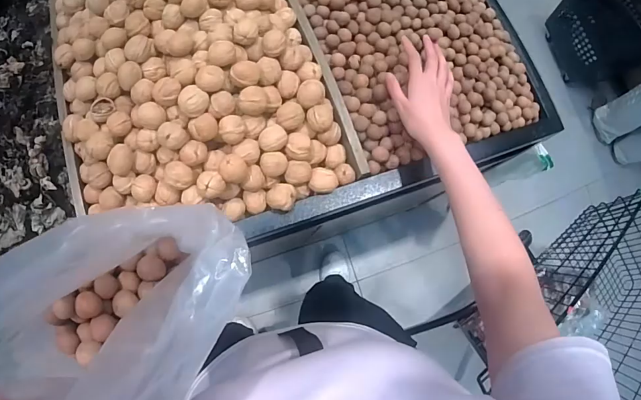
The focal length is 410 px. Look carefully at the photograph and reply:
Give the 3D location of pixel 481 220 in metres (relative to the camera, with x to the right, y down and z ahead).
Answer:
(0.179, 0.021, 0.427)

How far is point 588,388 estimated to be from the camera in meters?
0.21

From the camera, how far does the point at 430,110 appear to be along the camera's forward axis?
1.683 ft

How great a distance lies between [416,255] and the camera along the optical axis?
4.541ft

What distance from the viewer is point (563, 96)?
159.5 cm

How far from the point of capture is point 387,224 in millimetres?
1412

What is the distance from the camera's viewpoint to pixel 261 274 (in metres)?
1.33

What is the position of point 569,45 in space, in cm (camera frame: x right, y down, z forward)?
(112.9, -68.4, 147.4)

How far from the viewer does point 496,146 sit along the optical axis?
0.61 m

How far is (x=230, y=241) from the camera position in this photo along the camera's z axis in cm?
26.2

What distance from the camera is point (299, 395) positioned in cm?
25.6

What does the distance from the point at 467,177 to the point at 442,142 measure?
0.06 metres

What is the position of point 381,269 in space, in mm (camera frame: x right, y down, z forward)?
(211, 236, 1373)
